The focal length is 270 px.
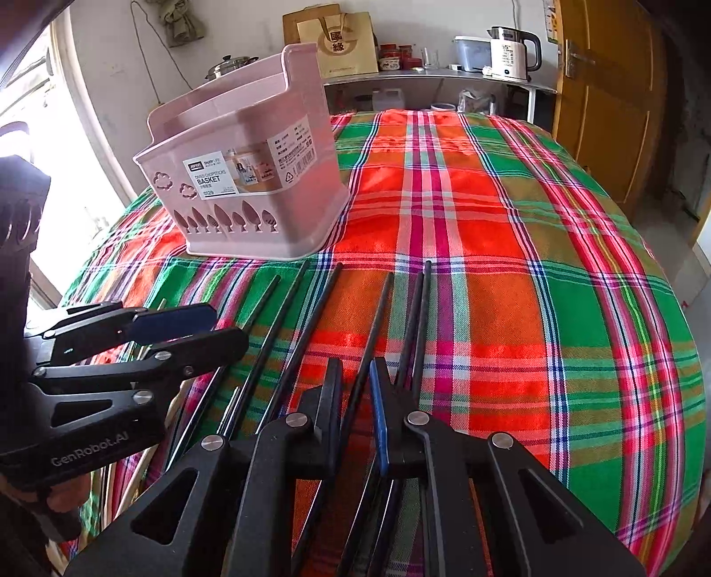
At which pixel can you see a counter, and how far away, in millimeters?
(436, 74), 735 millimeters

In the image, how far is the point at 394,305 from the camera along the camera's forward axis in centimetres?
14.7

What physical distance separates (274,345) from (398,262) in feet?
0.289

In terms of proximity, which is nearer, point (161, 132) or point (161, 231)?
point (161, 132)

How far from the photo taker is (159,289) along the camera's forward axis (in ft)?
0.636

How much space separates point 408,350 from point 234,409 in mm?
94

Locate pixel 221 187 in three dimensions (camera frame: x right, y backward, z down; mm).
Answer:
(-86, -153, -72)

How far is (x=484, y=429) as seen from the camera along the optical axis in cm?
10.0

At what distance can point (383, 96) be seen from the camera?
106.0 centimetres

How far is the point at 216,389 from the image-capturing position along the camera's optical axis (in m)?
0.134

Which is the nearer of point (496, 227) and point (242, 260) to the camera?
point (496, 227)

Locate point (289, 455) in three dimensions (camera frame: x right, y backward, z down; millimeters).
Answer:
(-18, -65, 43)

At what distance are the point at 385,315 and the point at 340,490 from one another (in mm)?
91

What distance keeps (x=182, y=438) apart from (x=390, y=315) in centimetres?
13.8

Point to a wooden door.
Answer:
(609, 102)

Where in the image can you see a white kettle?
(511, 53)

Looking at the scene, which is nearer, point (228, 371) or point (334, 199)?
point (228, 371)

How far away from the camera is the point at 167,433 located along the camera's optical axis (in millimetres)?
119

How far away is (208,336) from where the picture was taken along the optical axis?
114 millimetres

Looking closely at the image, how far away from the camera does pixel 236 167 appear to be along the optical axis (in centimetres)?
13.8
